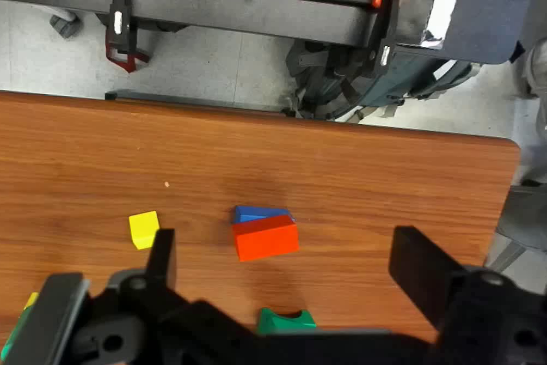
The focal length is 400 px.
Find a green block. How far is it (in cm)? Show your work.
Position in the image: (272, 324)
Opposite edges: (258, 321), (313, 321)
Span in the image = 313 - 258 = 55 px
Real span ≈ 6.7 cm
Distance = focal length × real span / span in the image = 400 × 6.7 / 55 = 48.7 cm
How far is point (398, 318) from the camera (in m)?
0.523
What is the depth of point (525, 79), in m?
1.354
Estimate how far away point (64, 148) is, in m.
0.402
